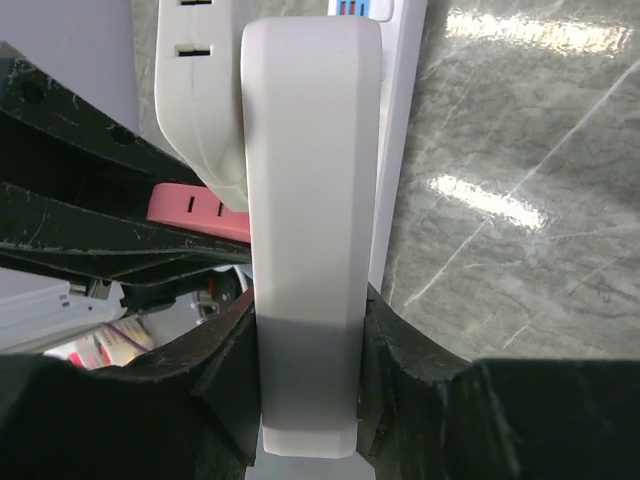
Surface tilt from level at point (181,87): 44°
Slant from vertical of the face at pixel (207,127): 42°
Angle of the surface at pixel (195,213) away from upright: 40°
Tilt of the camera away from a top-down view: 48°
